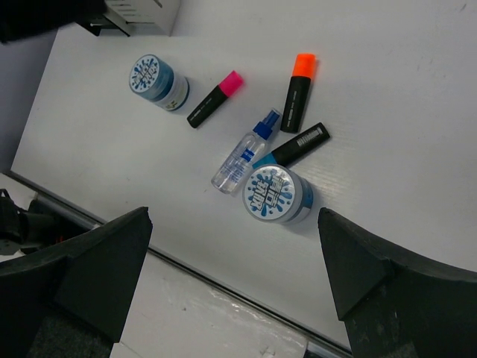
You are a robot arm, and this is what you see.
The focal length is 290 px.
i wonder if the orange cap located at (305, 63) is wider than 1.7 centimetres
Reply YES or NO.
YES.
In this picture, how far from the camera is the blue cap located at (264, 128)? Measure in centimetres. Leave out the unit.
38.1
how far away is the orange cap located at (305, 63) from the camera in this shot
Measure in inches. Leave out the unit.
14.9
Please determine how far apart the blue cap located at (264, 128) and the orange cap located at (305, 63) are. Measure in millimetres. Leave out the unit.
100
